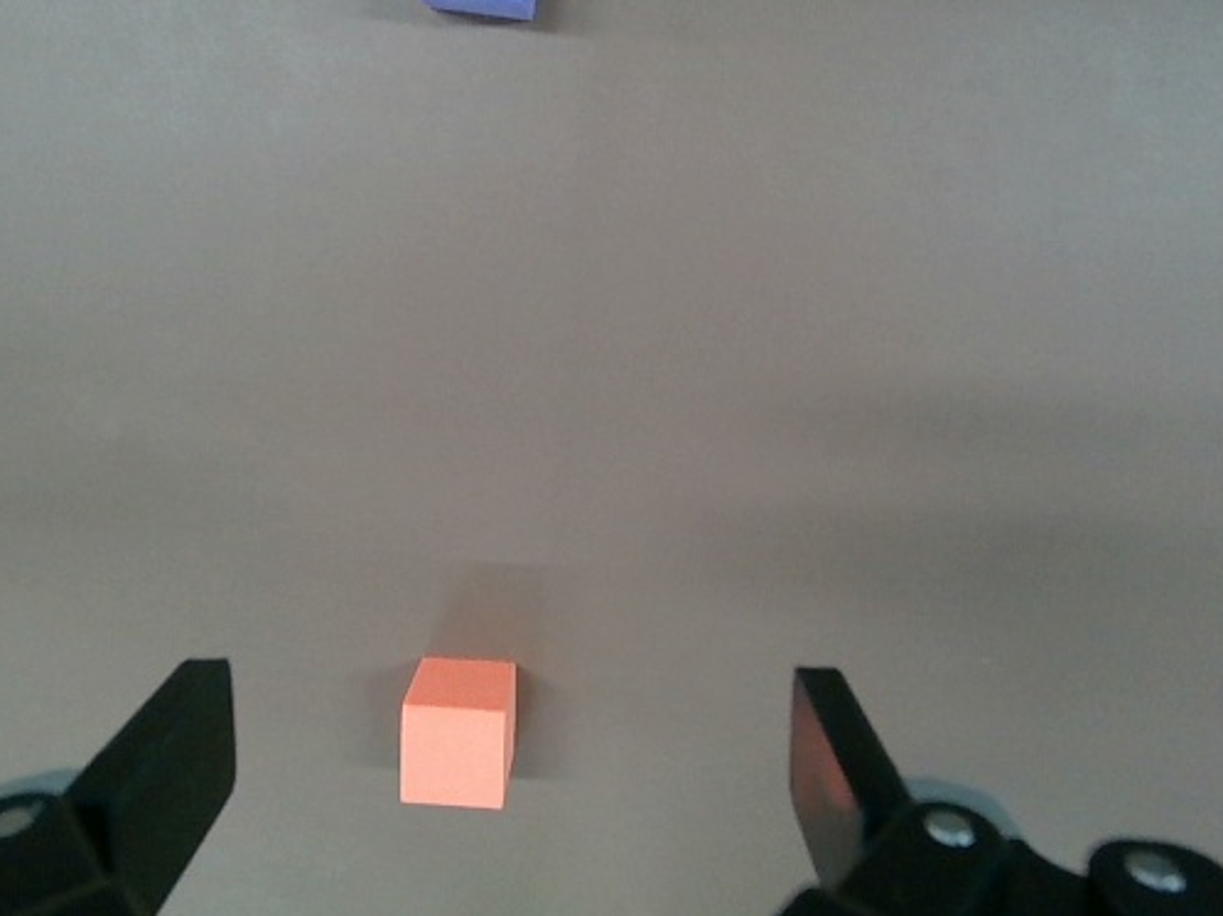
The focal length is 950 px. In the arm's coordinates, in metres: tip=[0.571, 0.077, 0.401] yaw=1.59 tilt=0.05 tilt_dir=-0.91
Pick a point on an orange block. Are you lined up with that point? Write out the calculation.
Orange block: pixel (502, 710)
Going straight down, the gripper lands at: (586, 339)
Error right in the image ~ -0.049 m
Error up in the image ~ -0.210 m
Image right, in the arm's axes = (cos(yaw), sin(yaw)) = (cos(1.59), sin(1.59)) = (-0.019, 1.000)
Image up, in the arm's axes = (-sin(yaw), cos(yaw)) = (-1.000, -0.019)
Move = error right * image right + error up * image up = -0.049 * (-0.019, 1.000) + (-0.210) * (-1.000, -0.019) = (0.211, -0.045) m
New position = tip + move = (0.571, 0.077) + (0.211, -0.045) = (0.782, 0.032) m
Distance to move = sqrt(0.211**2 + (-0.045)**2) = 0.216 m
Lined up (within 0.02 m)? 0.216 >= 0.02, so no
